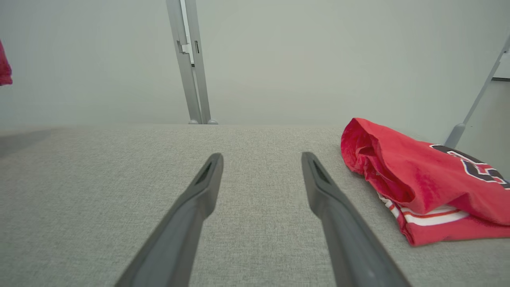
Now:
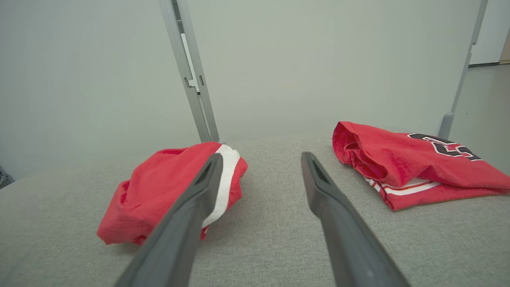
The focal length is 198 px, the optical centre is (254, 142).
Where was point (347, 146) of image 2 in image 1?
[360, 150]
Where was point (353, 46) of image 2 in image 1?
[375, 32]
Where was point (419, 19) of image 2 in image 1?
[453, 14]
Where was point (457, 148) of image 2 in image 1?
[487, 170]
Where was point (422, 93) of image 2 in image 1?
[438, 99]
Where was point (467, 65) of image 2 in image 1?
[491, 77]
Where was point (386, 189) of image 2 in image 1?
[407, 216]
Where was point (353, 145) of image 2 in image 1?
[366, 149]
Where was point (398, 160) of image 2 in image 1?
[425, 178]
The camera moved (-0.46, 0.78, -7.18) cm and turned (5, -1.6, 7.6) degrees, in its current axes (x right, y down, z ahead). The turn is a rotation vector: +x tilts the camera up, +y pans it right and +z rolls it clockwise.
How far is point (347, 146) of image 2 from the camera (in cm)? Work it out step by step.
Same point in image 1: (360, 150)
Lens distortion: small
With the camera's turn undone = (360, 150) rotated by (-5, 1.6, -7.6) degrees = (369, 153)
Disparity in x = 369 - 347 = 22 px
Pixels from centre = 369 - 254 = 115 px
Depth = (focal length * move right - pixels from centre * move ahead) / disparity = (198 * (-0.46) - 115 * (-7.18)) / 22 = (-91.08 - (-825.7)) / 22 = 734.62 / 22 = 33.4 cm
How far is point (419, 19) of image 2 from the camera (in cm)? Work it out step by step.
Same point in image 1: (453, 14)
Lens distortion: too large to triangulate
Depth ≈ 62.8 cm
